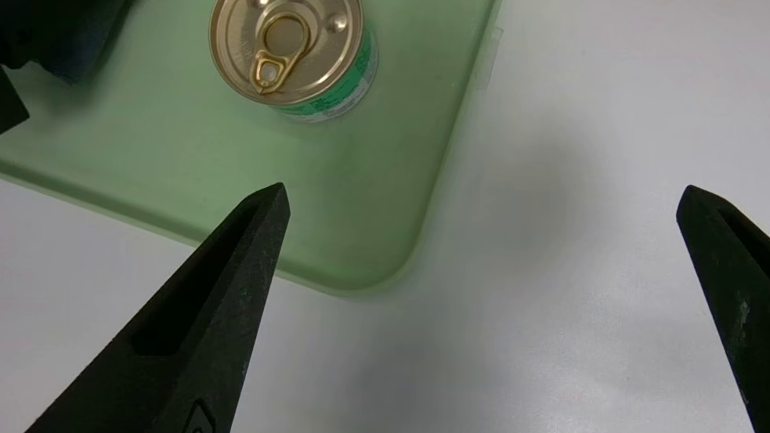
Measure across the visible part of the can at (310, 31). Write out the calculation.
True size ~ 6.4 cm
Edge pixels: (216, 66), (363, 12)
Apparent size = sqrt((363 - 216)**2 + (66 - 12)**2) = 157 px
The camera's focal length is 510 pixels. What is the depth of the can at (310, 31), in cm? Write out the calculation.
Distance = focal length * true size / apparent size = 510 * 6.4 / 157 = 20.8 cm
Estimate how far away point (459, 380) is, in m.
0.225
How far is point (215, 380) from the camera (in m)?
0.083
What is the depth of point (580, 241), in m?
0.225
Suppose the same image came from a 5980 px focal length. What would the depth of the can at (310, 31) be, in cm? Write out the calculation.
Distance = focal length * true size / apparent size = 5980 * 6.4 / 157 = 243.8 cm
